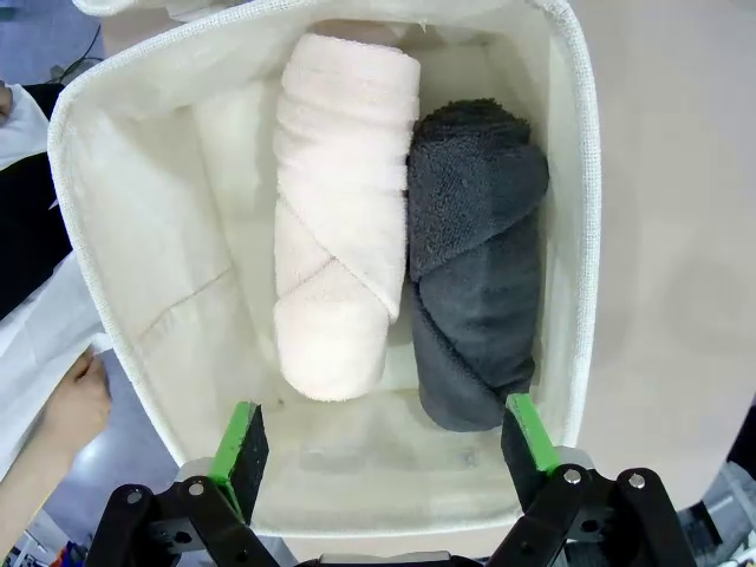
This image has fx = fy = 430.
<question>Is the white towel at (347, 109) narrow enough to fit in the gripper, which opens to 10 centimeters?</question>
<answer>yes</answer>
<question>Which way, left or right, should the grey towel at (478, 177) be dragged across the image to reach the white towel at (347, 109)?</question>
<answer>left</answer>
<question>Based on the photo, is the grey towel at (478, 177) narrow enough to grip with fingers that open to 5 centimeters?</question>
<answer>no</answer>
